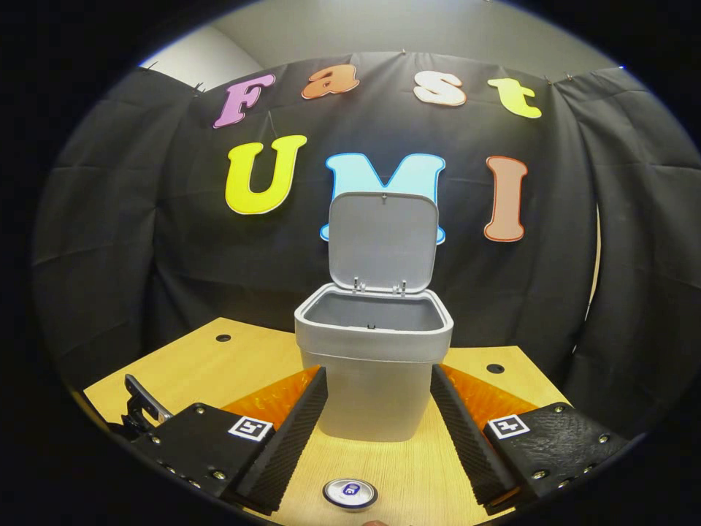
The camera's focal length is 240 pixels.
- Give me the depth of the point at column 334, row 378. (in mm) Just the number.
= 245
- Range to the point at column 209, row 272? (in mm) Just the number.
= 757
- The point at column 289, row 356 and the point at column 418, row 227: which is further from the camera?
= point at column 289, row 356
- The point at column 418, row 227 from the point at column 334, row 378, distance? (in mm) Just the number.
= 293
